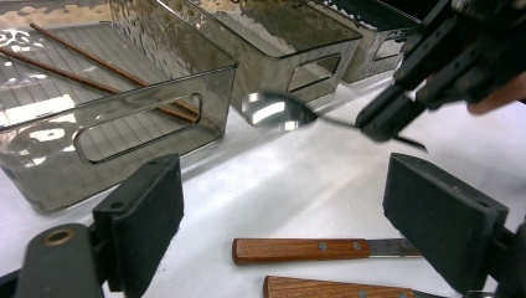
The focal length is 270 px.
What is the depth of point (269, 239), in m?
0.182
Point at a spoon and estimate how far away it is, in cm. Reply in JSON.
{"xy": [273, 109], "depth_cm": 17.4}
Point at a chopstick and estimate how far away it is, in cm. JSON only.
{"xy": [182, 117], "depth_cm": 24.9}
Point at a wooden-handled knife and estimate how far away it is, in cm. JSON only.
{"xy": [252, 251], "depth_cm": 17.3}
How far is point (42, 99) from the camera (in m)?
0.235
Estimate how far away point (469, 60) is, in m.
0.156
